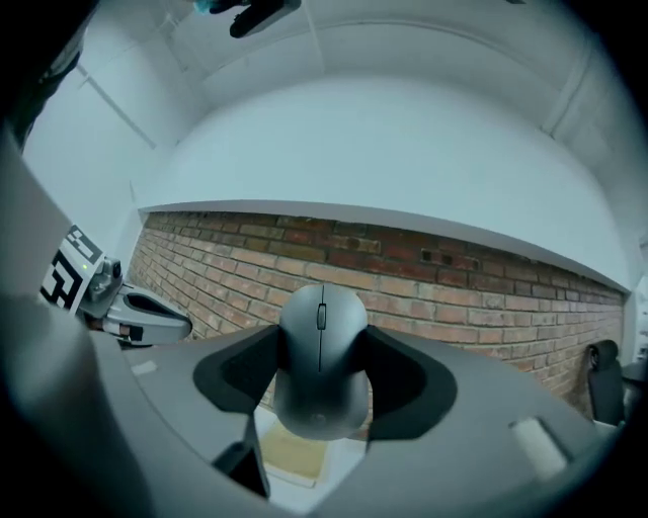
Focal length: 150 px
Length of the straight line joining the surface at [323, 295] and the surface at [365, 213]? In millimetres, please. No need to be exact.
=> 359 millimeters
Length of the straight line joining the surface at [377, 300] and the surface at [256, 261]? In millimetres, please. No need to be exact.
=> 450 millimeters
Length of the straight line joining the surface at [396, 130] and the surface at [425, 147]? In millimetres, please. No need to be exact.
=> 140 millimeters
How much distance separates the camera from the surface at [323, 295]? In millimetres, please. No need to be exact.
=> 109 millimeters
